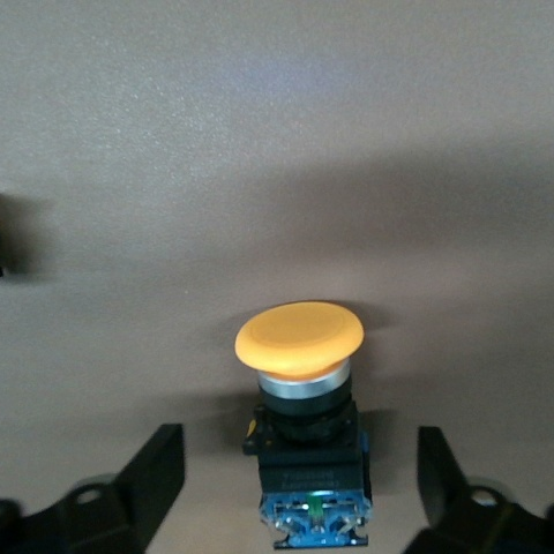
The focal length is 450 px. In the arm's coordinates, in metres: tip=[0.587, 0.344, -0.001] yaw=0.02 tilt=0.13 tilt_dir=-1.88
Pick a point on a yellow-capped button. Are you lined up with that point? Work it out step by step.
Yellow-capped button: at (301, 433)
Where the gripper would land: (305, 441)
Error right in the picture ~ 0.001 m
Error up in the picture ~ 0.020 m
Picture right, in the arm's axes = (cos(yaw), sin(yaw)) = (cos(0.02), sin(0.02)) = (1.000, 0.020)
Picture up, in the arm's axes = (-sin(yaw), cos(yaw)) = (-0.020, 1.000)
Move = error right * picture right + error up * picture up = 0.001 * (1.000, 0.020) + 0.020 * (-0.020, 1.000) = (0.001, 0.020) m
Target = tip + move = (0.587, 0.344) + (0.001, 0.020) = (0.588, 0.364) m
Length of the move = sqrt(0.001**2 + 0.020**2) = 0.02002 m
Lined up (within 0.02 m)? 0.02002 >= 0.02, so no
